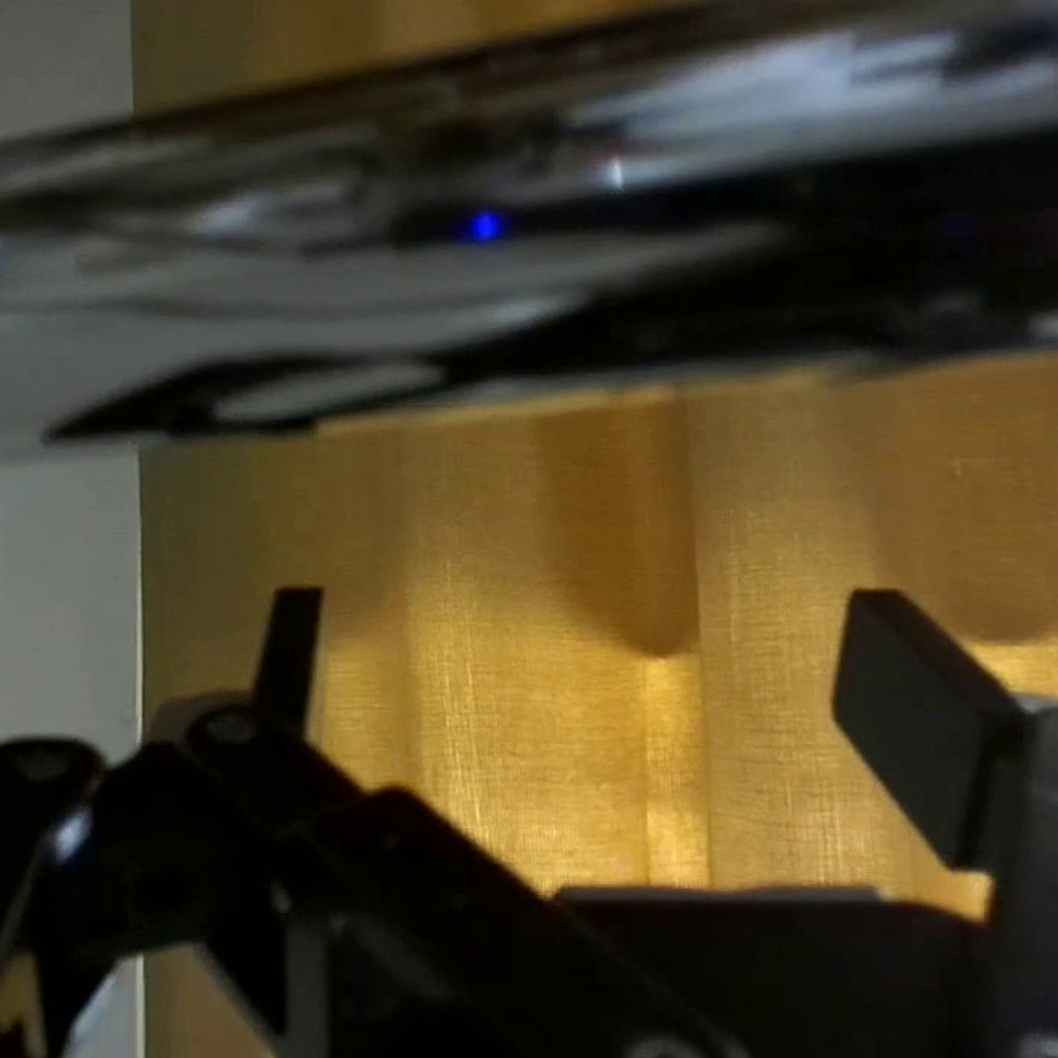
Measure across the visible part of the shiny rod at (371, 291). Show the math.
Physical size: about 2.3 cm
Opposite edges: (350, 80), (384, 408)
Size in the image = sqrt((384 - 350)^2 + (408 - 80)^2) = 330 px
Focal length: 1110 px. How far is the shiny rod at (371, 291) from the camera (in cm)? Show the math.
Distance from the camera = focal length * physical size / size in the image = 1110 * 2.3 / 330 = 7.7 cm
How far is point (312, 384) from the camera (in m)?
0.081
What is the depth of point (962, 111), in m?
0.063
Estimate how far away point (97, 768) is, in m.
0.112
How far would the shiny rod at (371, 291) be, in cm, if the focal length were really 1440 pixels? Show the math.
Distance from the camera = focal length * physical size / size in the image = 1440 * 2.3 / 330 = 10.0 cm
